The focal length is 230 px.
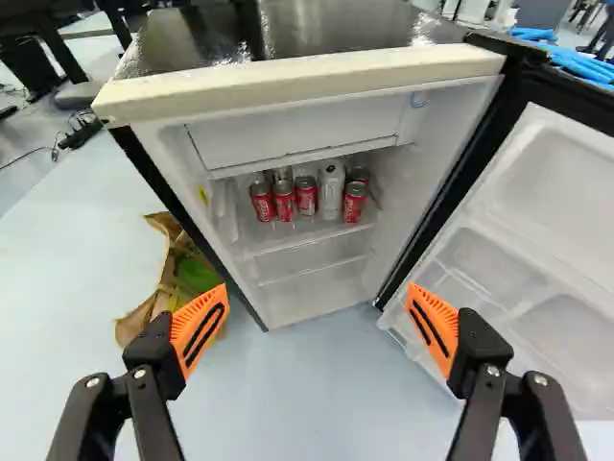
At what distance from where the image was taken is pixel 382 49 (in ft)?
0.851

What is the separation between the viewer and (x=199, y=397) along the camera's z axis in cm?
72.2

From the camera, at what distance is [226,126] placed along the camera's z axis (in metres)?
0.303

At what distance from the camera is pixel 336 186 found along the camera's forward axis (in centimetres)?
53.9

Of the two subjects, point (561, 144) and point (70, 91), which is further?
point (70, 91)

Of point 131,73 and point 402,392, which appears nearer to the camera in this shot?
point 131,73

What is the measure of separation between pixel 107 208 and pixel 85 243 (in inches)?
8.57

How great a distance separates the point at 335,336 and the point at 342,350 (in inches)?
1.97

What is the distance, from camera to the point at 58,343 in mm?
803

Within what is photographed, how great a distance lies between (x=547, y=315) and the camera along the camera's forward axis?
33.4 cm

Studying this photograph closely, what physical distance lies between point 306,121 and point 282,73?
124 millimetres

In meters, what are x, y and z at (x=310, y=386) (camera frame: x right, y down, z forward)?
(-0.021, 0.475, 0.742)

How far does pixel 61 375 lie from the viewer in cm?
74.6

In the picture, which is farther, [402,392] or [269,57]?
[402,392]

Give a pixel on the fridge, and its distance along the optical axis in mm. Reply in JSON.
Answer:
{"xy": [297, 84], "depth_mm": 216}

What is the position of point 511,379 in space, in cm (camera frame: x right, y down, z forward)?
(9.2, 6.6, 10.5)

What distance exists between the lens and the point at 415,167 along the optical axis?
0.465 metres

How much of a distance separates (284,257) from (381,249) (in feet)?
0.983
